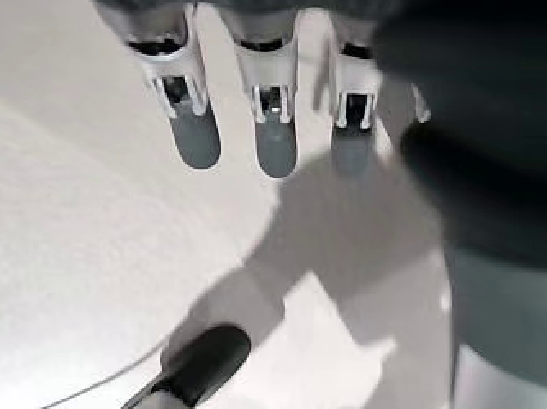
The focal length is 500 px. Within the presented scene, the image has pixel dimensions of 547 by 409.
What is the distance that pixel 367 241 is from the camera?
0.689 m

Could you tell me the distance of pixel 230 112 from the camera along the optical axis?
70.6cm

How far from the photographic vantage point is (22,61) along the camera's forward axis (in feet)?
2.233

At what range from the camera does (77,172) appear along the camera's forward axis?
658mm

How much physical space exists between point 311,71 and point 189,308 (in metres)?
0.367

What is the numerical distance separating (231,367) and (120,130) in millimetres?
330

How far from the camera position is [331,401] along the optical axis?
0.635 meters

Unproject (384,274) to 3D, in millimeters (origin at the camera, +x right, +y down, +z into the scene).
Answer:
(154, 95, 682)

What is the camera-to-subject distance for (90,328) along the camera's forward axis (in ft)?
2.011

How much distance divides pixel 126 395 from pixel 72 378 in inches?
2.56

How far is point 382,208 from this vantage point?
0.701 metres

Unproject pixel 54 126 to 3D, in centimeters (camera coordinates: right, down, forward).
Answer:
(-26.4, -8.9, 66.7)

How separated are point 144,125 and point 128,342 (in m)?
0.277

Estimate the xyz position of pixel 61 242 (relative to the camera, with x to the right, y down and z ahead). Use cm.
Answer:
(-25.6, 4.9, 63.2)

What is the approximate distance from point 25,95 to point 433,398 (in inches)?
25.78

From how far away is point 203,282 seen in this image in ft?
2.131

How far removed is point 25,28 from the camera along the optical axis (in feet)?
2.270

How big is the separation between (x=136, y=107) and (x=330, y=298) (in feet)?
1.146
